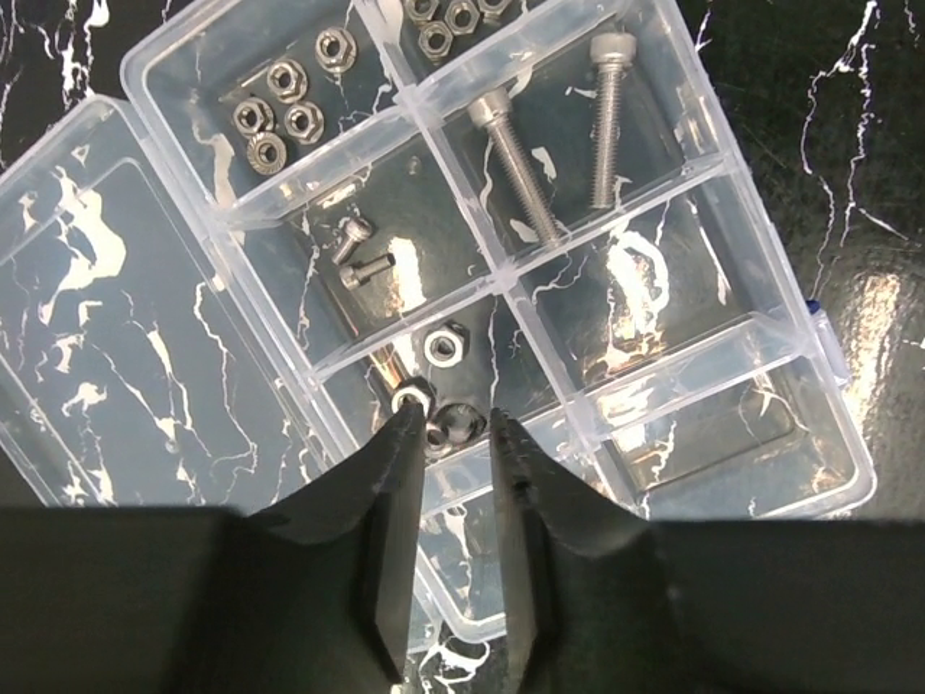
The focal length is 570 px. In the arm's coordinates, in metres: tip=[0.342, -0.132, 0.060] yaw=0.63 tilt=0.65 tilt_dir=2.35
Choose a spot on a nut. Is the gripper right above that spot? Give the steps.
Nut: pixel (336, 46)
Where the gripper would land: (474, 377)
Offset right in the picture ≈ -0.045 m
Offset up in the picture ≈ 0.106 m
Picture right, in the arm's axes = (cos(yaw), sin(yaw)) = (cos(0.63), sin(0.63)) = (0.808, 0.589)
Picture up, in the arm's axes = (-sin(yaw), cos(yaw)) = (-0.589, 0.808)
Move = offset right × picture right + offset up × picture up = -0.045 × (0.808, 0.589) + 0.106 × (-0.589, 0.808) = (-0.099, 0.059) m
Target = tip + move = (0.342, -0.132) + (-0.099, 0.059) = (0.243, -0.073) m
Length of the move = √((-0.099)² + 0.059²) = 0.115 m
Lined up (within 0.02 m)? 0.115 ≥ 0.02, so no
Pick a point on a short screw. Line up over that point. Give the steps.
Short screw: pixel (354, 275)
Where the gripper would land: (474, 377)
Offset right in the picture ≈ -0.040 m
Offset up in the picture ≈ 0.034 m
Picture right, in the arm's axes = (cos(yaw), sin(yaw)) = (cos(0.63), sin(0.63)) = (0.808, 0.589)
Picture up, in the arm's axes = (-sin(yaw), cos(yaw)) = (-0.589, 0.808)
Move = offset right × picture right + offset up × picture up = -0.040 × (0.808, 0.589) + 0.034 × (-0.589, 0.808) = (-0.052, 0.004) m
Target = tip + move = (0.342, -0.132) + (-0.052, 0.004) = (0.290, -0.128) m
Length of the move = √((-0.052)² + 0.004²) = 0.052 m
Already lined up (within 0.02 m)? 0.052 ≥ 0.02, so no
